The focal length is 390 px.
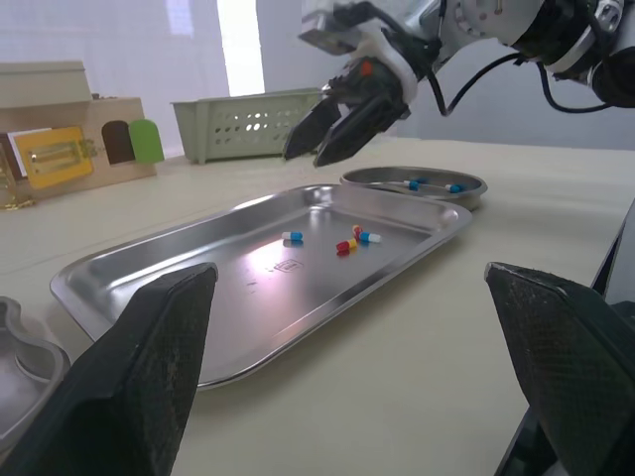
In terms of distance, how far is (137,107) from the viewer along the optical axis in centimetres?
69.1

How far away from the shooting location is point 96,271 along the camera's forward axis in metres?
0.319

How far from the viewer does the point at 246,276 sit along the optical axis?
12.84 inches

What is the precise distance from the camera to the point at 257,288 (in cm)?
30.7

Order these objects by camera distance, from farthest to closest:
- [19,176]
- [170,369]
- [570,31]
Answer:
[19,176] > [570,31] > [170,369]

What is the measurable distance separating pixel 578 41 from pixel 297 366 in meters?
0.334

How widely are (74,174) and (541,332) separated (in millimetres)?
730

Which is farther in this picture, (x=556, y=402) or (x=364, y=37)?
(x=364, y=37)

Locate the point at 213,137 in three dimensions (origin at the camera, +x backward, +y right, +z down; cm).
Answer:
(-77.7, -21.4, -20.2)

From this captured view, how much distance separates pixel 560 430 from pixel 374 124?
292mm

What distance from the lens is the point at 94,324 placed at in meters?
0.230

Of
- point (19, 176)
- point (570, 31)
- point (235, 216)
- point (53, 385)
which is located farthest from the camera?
point (19, 176)

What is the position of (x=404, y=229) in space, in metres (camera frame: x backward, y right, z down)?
(-0.387, 0.082, -0.009)

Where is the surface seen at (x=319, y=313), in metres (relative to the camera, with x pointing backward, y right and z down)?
(-0.235, -0.001, 0.045)

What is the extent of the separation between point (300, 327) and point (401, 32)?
0.256 metres

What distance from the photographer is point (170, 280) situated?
0.083 m

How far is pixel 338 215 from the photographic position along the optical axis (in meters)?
0.440

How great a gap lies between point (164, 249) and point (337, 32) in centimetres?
24.0

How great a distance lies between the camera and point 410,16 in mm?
327

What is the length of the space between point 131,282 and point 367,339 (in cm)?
21.1

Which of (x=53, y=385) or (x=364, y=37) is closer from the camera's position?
(x=53, y=385)

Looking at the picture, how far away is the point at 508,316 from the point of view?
0.304 feet

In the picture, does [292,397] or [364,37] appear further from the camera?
[364,37]
